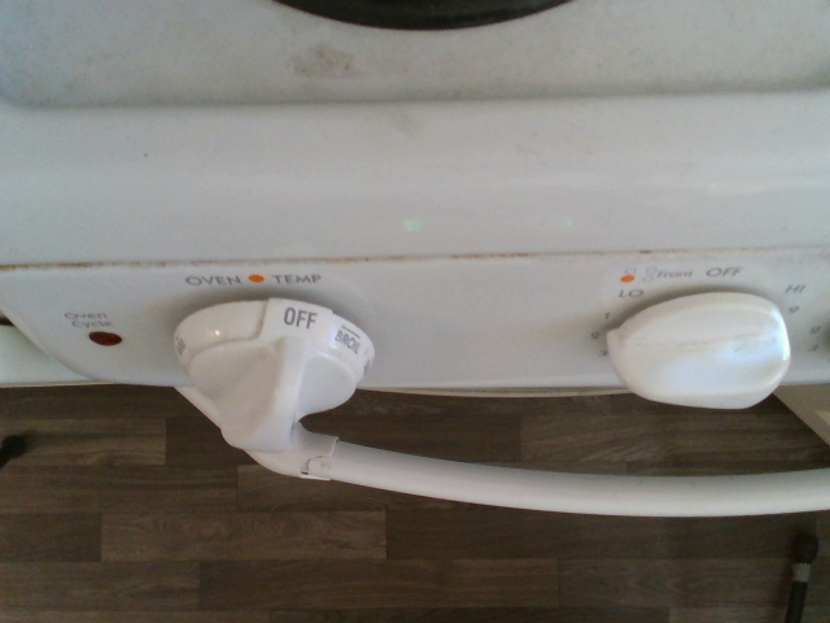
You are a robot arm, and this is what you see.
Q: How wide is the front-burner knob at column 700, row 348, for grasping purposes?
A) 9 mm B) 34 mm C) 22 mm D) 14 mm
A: B) 34 mm
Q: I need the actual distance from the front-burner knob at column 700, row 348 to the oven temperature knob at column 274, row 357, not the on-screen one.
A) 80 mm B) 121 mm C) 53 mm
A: B) 121 mm
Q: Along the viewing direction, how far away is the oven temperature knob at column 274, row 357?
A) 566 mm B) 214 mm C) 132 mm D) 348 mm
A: B) 214 mm
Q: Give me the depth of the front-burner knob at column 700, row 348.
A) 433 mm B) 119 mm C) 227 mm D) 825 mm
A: C) 227 mm
